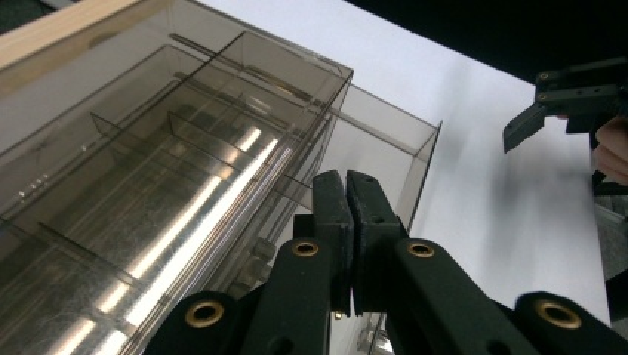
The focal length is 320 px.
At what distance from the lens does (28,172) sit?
6.62 inches

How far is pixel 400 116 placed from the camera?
0.619 feet

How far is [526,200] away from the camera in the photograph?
0.306m

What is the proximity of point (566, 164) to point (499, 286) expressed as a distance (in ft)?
0.625

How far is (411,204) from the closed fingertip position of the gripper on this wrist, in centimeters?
5.9

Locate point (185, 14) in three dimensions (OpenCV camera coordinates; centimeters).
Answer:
(-8.2, -10.5, 20.4)

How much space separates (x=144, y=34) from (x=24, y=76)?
2.88 inches

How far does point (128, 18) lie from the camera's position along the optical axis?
18.4cm

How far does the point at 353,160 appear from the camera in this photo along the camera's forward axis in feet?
0.953

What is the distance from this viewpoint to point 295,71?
18.7cm

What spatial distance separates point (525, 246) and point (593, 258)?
68 millimetres

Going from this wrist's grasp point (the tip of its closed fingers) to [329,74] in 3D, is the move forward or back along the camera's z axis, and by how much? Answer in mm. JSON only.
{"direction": "forward", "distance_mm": 71}

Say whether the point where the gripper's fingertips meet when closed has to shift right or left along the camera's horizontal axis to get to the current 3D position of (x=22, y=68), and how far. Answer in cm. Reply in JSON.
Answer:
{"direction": "left", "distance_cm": 14.3}

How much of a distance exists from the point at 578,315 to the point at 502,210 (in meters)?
0.271

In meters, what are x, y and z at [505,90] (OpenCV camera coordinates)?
(0.241, -0.109, 0.401)

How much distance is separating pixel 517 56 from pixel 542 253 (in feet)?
1.367

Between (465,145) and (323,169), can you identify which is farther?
(465,145)

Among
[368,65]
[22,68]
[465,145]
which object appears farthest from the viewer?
[368,65]

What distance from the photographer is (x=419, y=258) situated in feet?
0.224

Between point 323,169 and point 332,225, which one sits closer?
point 332,225

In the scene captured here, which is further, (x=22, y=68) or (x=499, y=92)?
(x=499, y=92)

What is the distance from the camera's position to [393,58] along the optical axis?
0.391 meters

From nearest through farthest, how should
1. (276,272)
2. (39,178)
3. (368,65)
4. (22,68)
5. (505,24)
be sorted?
1. (276,272)
2. (22,68)
3. (39,178)
4. (368,65)
5. (505,24)

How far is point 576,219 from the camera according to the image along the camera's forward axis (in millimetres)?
306

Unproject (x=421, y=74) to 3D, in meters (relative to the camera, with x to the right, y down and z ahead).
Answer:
(0.128, -0.124, 0.383)

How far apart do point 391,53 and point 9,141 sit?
0.368 meters

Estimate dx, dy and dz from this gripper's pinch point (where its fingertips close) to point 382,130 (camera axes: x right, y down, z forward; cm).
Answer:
(3.3, -3.7, 8.6)
